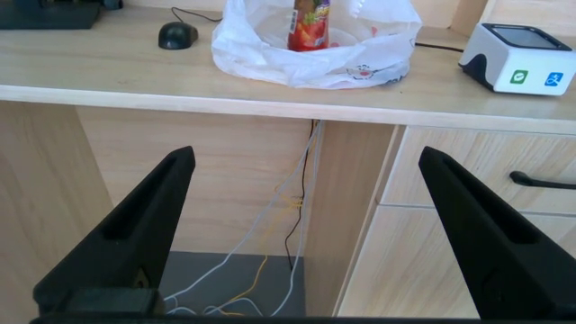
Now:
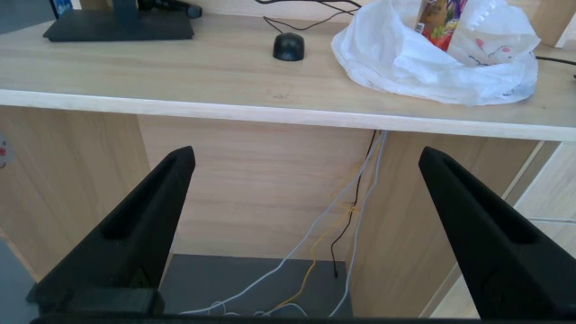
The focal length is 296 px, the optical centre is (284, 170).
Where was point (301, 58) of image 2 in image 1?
[187, 46]
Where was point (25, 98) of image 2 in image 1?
out of view
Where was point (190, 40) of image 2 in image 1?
[87, 30]
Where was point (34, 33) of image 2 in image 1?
out of view
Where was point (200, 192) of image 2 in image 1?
hidden
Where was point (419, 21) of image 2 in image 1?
[294, 7]
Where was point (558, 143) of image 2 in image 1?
[405, 127]
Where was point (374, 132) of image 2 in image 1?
[311, 122]
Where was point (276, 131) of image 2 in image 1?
[214, 124]
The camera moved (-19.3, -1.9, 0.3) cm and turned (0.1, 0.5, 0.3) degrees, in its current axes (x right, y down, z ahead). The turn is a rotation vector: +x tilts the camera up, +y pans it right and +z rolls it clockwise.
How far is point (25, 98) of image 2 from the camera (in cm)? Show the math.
Same point in image 1: out of view, so can't triangulate
Depth ≈ 33.8 cm
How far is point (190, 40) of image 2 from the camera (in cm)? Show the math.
Same point in image 1: (87, 30)
Lens distortion: small
Corrected for the turn = (87, 30) rotated by (-0.1, -0.5, -0.3) degrees = (83, 31)
Parallax in x = 83 - 190 = -107 px
Pixels from centre = 83 - 284 = -201 px
Depth = (focal length * move right - pixels from centre * move ahead) / parallax = (296 * (-19.3) - (-201) * 0.3) / (-107) = (-5712.8 - (-60.3)) / (-107) = -5652.5 / (-107) = 52.8 cm
